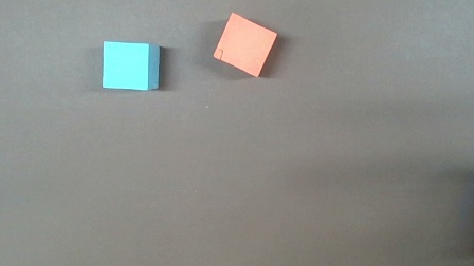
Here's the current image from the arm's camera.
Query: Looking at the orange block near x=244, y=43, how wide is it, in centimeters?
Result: 6.1 cm wide.
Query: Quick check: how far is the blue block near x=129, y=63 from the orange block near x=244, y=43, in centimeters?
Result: About 14.9 cm apart.
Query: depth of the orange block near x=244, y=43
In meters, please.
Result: It's about 0.514 m away.
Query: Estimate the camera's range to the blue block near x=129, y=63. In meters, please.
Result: Around 0.521 m.
